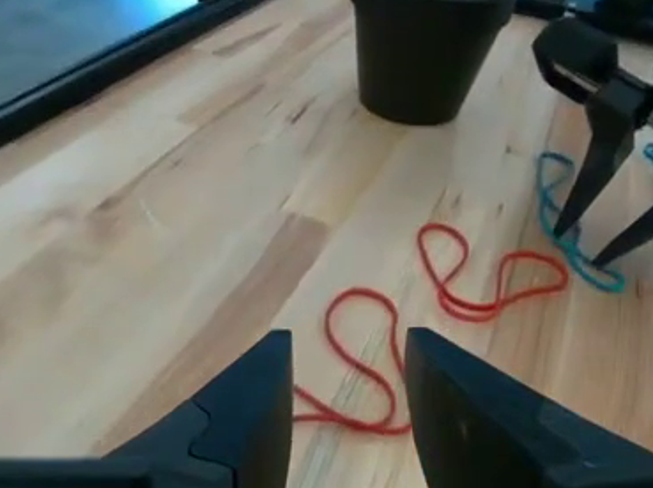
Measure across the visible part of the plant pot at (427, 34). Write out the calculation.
True size ≈ 9.7 cm
Opposite edges: (356, 38), (494, 38)
Size in pixels = 494 − 356 = 138 px
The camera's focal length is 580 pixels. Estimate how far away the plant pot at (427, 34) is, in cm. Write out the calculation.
Depth = focal length × true size / size in pixels = 580 × 9.7 / 138 = 40.8 cm
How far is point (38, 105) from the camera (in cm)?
39.8
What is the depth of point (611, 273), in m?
0.33
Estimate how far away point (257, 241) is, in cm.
32.4
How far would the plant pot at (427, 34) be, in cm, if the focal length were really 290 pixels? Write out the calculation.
Depth = focal length × true size / size in pixels = 290 × 9.7 / 138 = 20.4 cm
